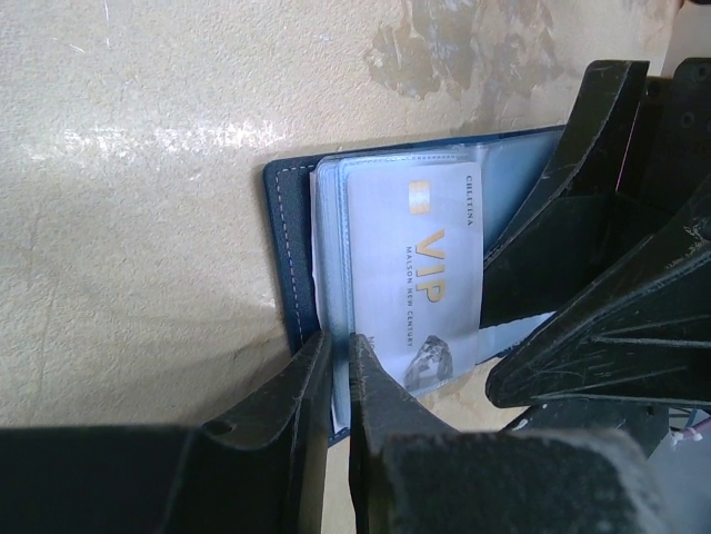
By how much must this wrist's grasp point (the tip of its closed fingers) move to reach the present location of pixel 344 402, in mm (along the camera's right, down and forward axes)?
(2, 22, 6)

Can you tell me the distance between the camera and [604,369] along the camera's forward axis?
0.457 ft

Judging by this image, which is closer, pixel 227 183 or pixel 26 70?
pixel 26 70

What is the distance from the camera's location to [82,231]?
4.18 inches

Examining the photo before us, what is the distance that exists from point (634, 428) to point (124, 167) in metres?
0.38

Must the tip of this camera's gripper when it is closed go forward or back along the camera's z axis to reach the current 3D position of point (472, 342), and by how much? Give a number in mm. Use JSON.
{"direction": "forward", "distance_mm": 29}

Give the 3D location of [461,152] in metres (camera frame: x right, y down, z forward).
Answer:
(0.036, -0.042, 0.156)

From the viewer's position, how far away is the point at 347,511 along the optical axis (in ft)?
0.56

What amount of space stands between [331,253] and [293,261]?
0.49 inches

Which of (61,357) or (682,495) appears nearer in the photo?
(682,495)

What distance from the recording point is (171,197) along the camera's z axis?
11.8 centimetres

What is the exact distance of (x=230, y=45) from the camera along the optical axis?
0.12 metres

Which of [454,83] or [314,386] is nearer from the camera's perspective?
[314,386]

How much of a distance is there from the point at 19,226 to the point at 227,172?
5.2cm

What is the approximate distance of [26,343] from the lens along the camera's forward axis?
0.334 feet

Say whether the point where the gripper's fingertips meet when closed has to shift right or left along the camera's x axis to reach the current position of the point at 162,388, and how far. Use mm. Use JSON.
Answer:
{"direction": "left", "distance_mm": 49}

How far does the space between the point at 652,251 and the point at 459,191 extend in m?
0.06

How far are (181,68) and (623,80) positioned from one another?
14.7 cm

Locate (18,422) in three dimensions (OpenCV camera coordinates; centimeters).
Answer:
(-8.3, 3.6, 10.3)

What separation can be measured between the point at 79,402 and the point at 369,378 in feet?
0.24

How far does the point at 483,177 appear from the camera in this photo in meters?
0.17

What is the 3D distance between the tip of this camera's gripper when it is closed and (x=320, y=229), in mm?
40

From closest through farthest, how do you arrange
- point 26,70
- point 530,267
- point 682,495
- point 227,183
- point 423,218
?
point 682,495
point 26,70
point 227,183
point 423,218
point 530,267

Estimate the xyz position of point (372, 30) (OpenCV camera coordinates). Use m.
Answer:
(0.004, -0.085, 0.152)

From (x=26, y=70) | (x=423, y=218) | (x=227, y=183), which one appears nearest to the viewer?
(x=26, y=70)

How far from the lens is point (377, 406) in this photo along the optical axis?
0.287 ft

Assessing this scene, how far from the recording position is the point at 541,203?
0.17m
